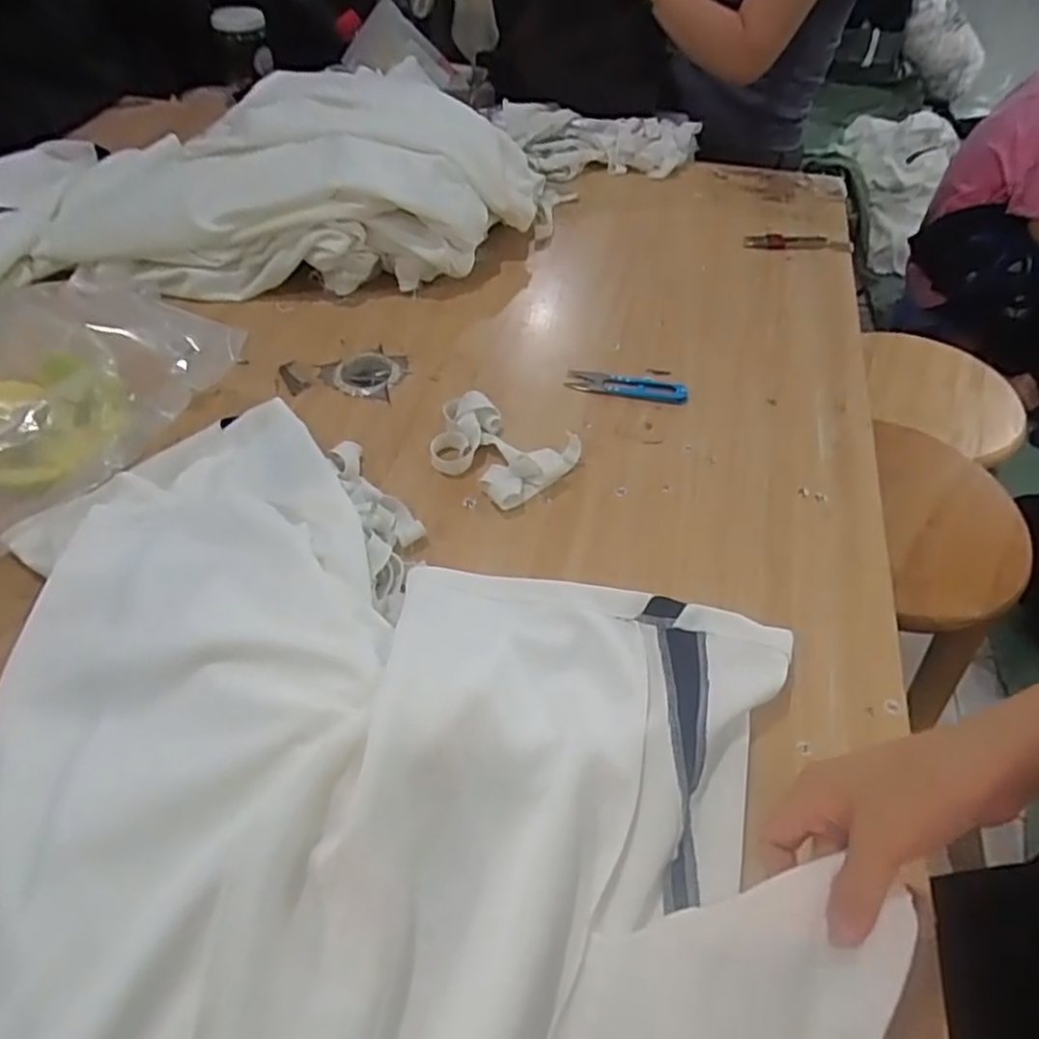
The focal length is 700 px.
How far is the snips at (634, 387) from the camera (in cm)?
69.9
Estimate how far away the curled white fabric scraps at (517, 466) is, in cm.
62.5
